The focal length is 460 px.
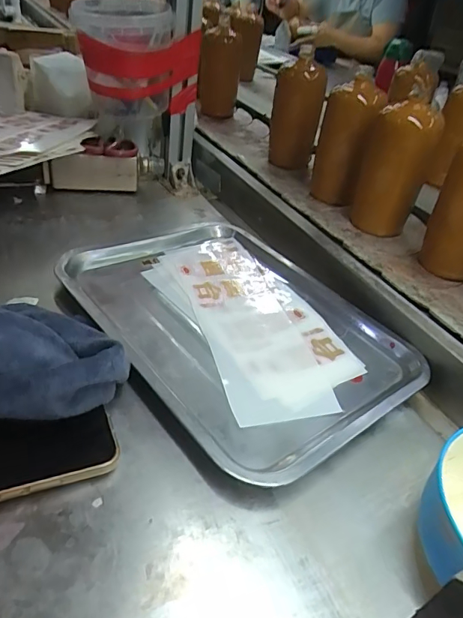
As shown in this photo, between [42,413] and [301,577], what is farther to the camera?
[42,413]

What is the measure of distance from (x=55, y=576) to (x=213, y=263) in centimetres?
39.0

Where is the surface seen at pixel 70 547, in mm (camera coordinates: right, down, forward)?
(-100, 148, 284)

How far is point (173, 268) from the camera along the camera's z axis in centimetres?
56.4

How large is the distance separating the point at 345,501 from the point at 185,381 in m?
0.17

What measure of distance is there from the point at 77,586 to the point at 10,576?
39mm

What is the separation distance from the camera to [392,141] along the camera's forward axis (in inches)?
24.57

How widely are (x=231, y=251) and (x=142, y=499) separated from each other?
37.0cm

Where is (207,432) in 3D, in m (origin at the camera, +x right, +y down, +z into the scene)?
(-0.019, 0.098, 0.365)

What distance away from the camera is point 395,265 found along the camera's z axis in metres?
0.60

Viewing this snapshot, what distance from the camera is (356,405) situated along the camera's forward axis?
0.42m

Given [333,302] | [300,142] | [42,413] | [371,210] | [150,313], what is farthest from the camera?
[300,142]

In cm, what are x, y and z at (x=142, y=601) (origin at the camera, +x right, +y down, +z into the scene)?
(-5.2, 17.0, 26.7)

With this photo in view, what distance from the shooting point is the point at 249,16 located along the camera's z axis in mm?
1490

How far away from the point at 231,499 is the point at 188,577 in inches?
2.37

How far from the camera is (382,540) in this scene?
0.32m

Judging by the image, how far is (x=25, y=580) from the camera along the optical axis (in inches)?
10.49

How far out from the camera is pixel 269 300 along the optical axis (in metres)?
0.53

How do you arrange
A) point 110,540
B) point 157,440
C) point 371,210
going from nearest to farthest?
point 110,540 < point 157,440 < point 371,210

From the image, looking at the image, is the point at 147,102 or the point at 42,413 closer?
the point at 42,413

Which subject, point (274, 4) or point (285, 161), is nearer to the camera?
point (285, 161)

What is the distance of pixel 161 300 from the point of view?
1.663 feet

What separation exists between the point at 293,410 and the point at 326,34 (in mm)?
2221
